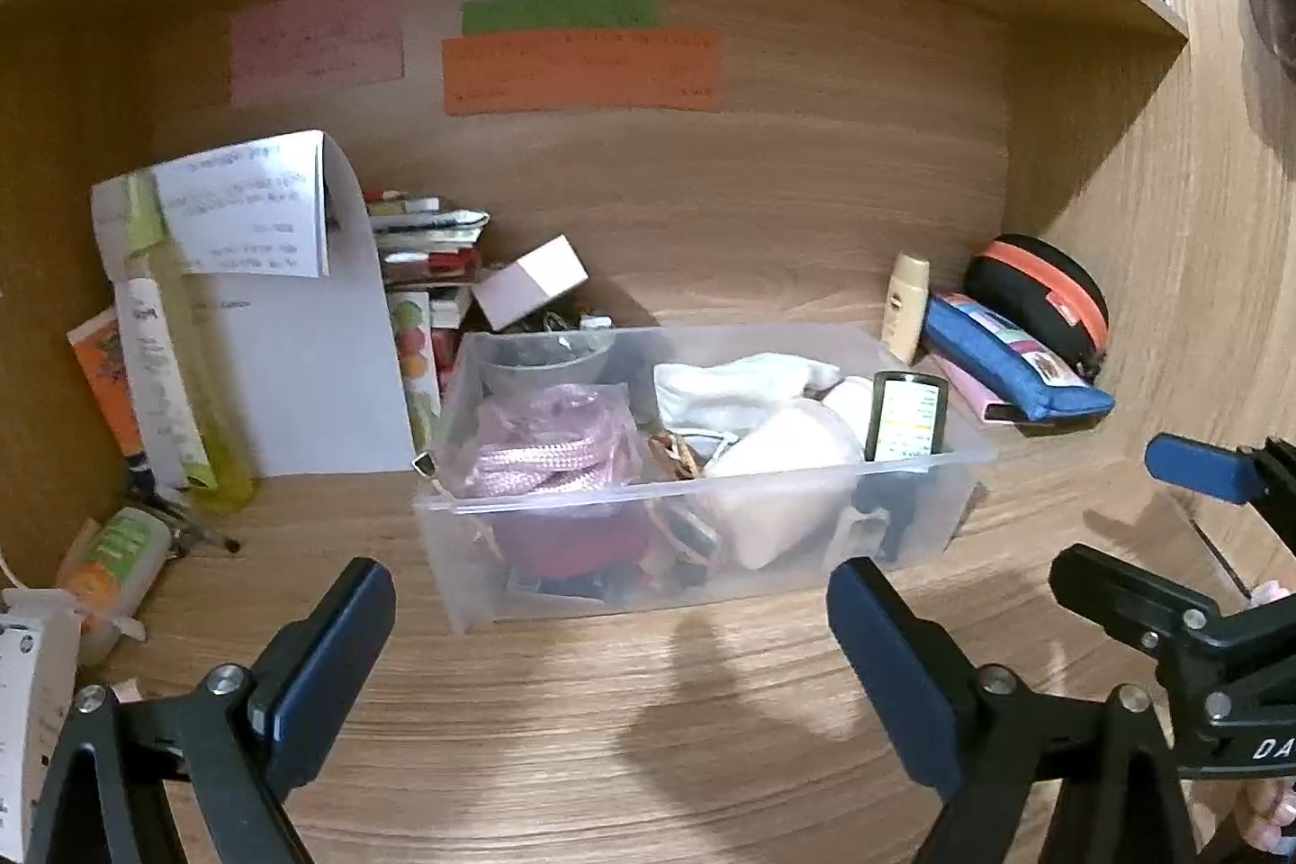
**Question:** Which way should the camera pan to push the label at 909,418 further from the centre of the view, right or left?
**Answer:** left

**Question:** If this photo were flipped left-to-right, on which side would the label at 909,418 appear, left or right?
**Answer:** left

